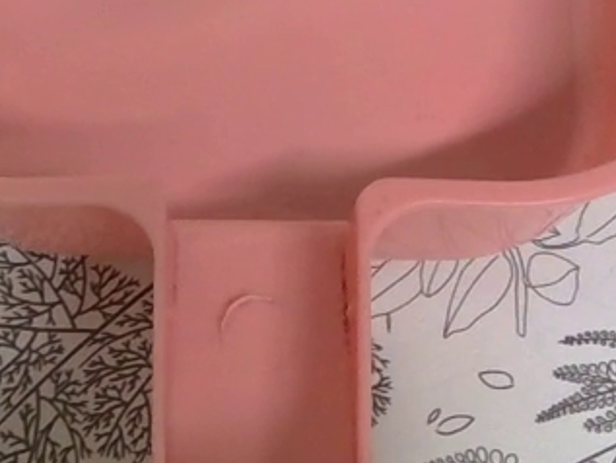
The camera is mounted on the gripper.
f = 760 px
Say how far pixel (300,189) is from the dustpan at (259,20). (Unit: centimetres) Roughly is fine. 3
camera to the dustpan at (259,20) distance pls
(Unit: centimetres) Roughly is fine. 14
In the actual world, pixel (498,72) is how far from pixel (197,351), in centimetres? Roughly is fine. 8
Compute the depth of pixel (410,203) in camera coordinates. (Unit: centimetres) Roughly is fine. 9
